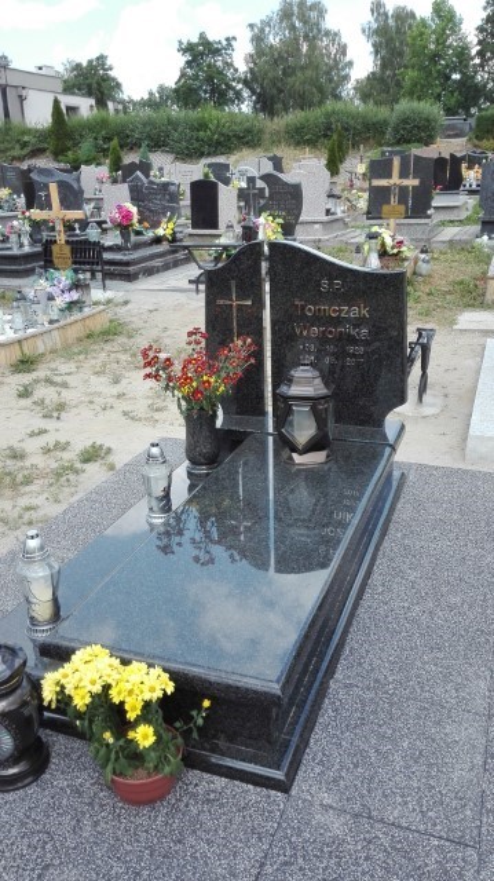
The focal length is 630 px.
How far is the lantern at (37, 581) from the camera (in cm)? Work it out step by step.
Endpoints: (31, 529), (50, 629)
Actual span ≈ 28.6 cm
Span in pixels = √((50 - 31)² + (629 - 529)²) = 102 px
Depth = focal length × actual span / span in pixels = 630 × 28.6 / 102 = 176.6 cm
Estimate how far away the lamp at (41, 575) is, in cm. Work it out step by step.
Endpoints: (31, 529), (49, 631)
Actual span ≈ 28.8 cm
Span in pixels = √((49 - 31)² + (631 - 529)²) = 104 px
Depth = focal length × actual span / span in pixels = 630 × 28.8 / 104 = 174.5 cm
